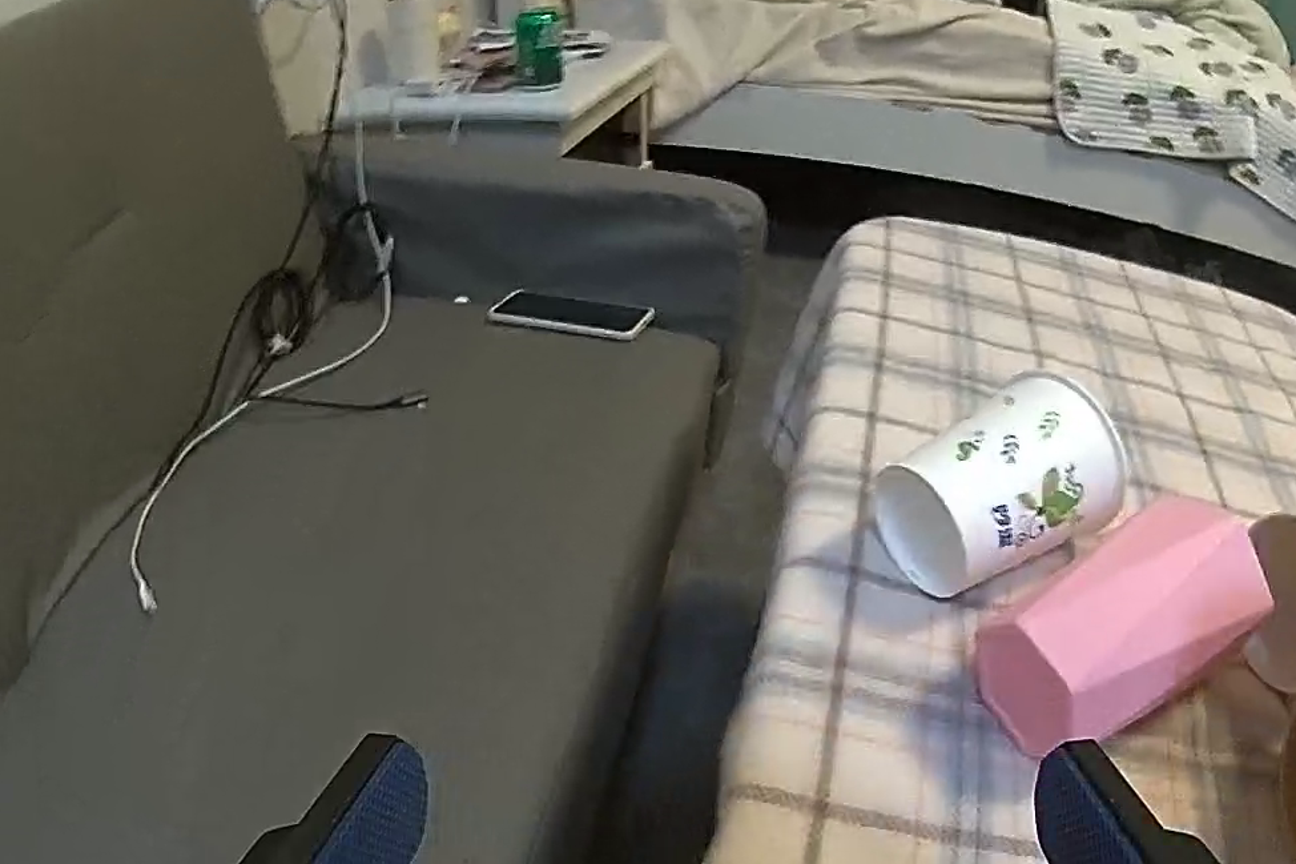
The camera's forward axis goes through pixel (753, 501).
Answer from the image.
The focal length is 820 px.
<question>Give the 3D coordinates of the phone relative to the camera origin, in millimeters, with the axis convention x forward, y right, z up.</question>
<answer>[830, -160, 219]</answer>
